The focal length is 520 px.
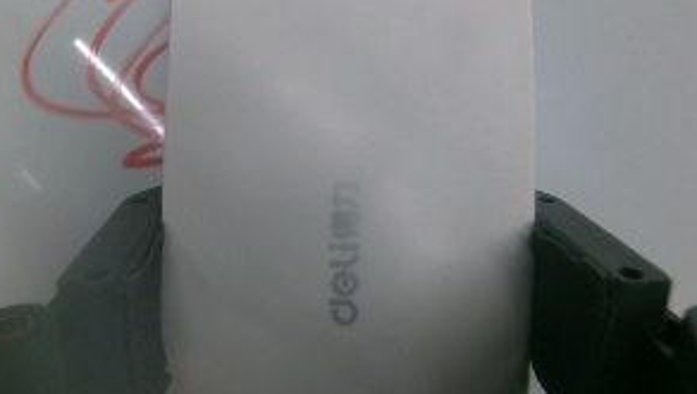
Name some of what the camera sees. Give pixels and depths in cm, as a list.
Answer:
- eraser (349, 189): 8.3 cm

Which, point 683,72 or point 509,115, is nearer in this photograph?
point 509,115

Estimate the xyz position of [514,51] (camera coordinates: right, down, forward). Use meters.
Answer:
(0.027, -0.024, 0.089)

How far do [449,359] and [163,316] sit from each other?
4.7cm

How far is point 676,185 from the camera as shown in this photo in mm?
135

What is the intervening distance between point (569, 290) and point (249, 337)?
49mm

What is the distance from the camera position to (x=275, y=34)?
85 mm

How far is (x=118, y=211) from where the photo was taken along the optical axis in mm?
85

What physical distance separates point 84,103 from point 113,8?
22mm

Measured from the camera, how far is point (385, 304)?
0.084m

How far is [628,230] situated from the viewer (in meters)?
0.135

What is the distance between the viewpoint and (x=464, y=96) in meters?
0.087

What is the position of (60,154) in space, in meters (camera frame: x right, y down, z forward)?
(-0.064, -0.010, 0.108)

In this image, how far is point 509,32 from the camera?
8.9 cm

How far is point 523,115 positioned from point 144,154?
0.077m

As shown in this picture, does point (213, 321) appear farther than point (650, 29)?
No

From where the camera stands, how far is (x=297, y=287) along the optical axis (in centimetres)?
8.3
